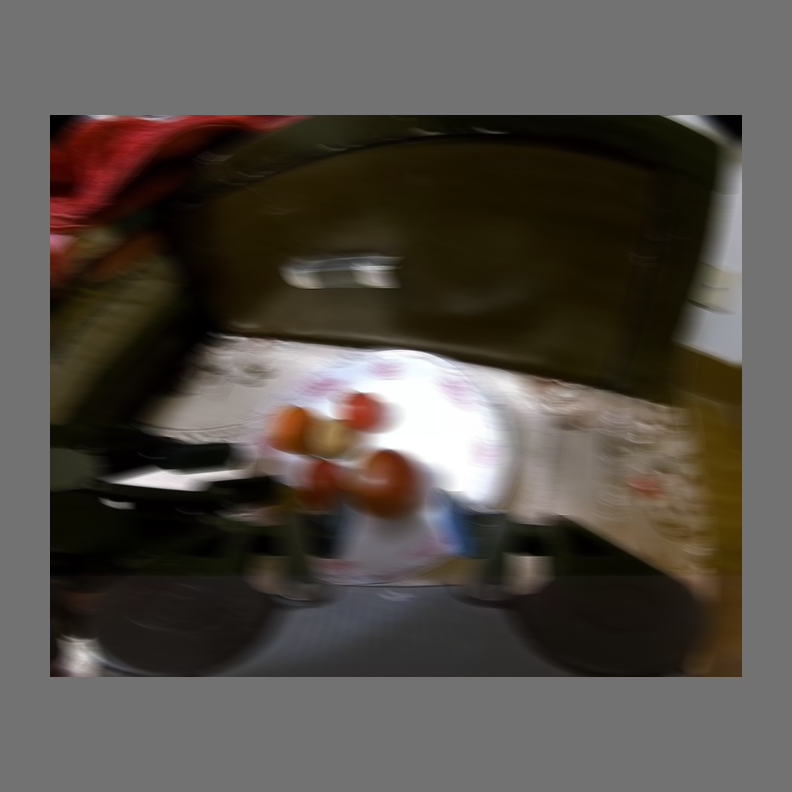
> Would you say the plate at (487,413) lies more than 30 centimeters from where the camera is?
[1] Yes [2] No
2
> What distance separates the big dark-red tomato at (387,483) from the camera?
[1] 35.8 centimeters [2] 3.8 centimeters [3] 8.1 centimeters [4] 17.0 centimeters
4
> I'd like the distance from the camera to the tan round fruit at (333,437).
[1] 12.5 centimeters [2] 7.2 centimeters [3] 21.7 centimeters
3
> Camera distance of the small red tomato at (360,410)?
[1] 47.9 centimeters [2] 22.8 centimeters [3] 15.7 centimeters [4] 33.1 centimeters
2
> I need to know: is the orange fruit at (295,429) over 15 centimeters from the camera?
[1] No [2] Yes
2
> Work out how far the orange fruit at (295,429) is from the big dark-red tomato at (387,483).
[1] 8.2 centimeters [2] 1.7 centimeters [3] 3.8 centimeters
1
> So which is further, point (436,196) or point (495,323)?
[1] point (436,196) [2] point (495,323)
2
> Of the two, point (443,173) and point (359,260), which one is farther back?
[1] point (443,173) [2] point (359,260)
2
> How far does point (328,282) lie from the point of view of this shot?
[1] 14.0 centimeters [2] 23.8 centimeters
2
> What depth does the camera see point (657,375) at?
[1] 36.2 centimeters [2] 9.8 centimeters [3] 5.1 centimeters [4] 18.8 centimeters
4
